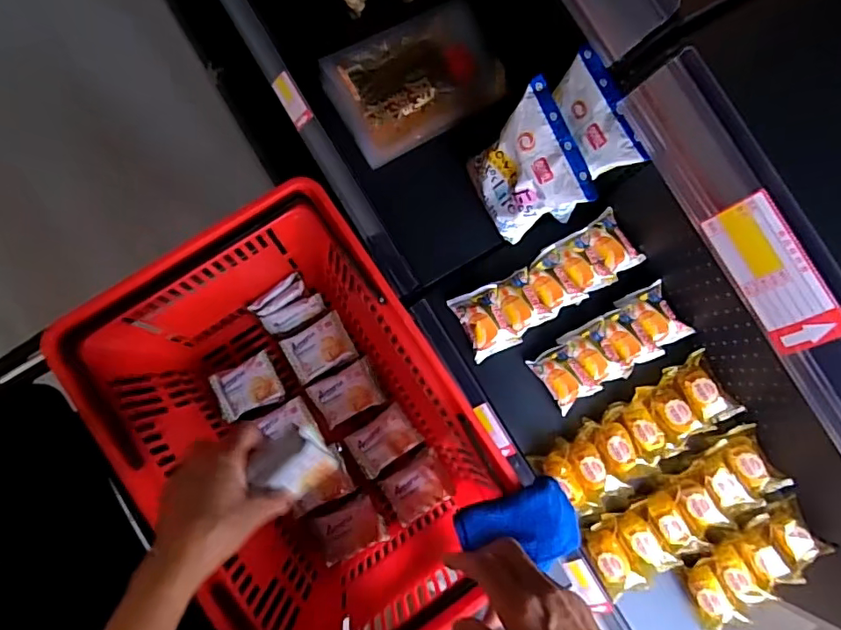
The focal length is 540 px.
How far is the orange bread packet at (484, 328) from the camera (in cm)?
88.1
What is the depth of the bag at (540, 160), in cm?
81.3
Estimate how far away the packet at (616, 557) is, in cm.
85.7
